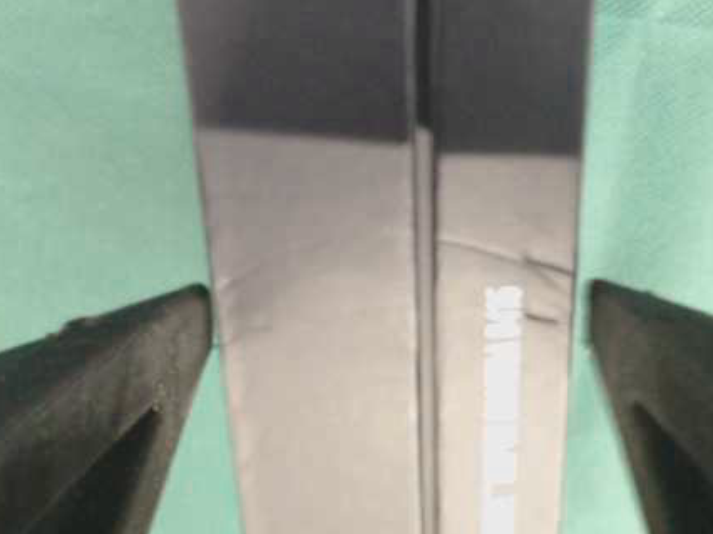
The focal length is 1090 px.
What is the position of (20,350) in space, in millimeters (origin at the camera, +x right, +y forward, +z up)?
(-36, 120, -9)

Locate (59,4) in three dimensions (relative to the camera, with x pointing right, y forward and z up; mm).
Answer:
(-64, 237, 57)

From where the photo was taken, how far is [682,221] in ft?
0.805

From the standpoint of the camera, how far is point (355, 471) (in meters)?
0.172

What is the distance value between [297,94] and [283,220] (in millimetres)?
19

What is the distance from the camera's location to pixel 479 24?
13.6 centimetres

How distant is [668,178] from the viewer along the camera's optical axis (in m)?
0.241

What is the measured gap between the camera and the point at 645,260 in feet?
0.824

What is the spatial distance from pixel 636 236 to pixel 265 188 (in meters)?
0.124

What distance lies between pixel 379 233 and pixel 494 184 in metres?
0.018

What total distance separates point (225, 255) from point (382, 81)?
0.035 metres

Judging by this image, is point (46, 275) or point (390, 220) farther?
point (46, 275)

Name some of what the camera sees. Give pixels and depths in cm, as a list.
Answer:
- black box (392, 405): 16.5 cm

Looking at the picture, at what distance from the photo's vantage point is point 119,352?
0.119m

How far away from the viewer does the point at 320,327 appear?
0.160 meters

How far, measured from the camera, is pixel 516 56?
138mm

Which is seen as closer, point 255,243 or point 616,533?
point 255,243

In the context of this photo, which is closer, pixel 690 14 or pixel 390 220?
pixel 390 220
